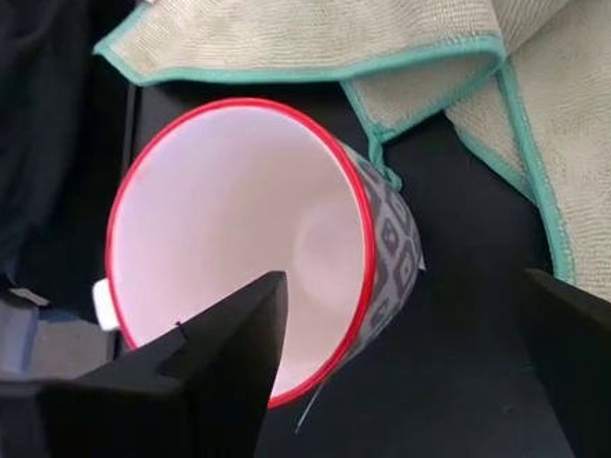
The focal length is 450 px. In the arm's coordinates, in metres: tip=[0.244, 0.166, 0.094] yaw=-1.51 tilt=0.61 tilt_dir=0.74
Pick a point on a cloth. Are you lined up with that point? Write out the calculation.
Cloth: at (568, 57)
Where the gripper would land if lowered straight down: (400, 289)
Offset right in the picture ≈ 0.045 m
Offset up in the picture ≈ 0.089 m
Picture right, in the arm's axes = (cos(yaw), sin(yaw)) = (cos(-1.51), sin(-1.51)) = (0.061, -0.998)
Picture up, in the arm's axes = (-sin(yaw), cos(yaw)) = (0.998, 0.061)
Move = offset right · picture right + offset up · picture up = 0.045 · (0.061, -0.998) + 0.089 · (0.998, 0.061) = (0.092, -0.039) m
Goal = tip + move = (0.244, 0.166) + (0.092, -0.039) = (0.336, 0.127) m
Length of the move = √(0.092² + (-0.039)²) = 0.100 m
Lined up (within 0.02 m)? 0.100 ≥ 0.02, so no
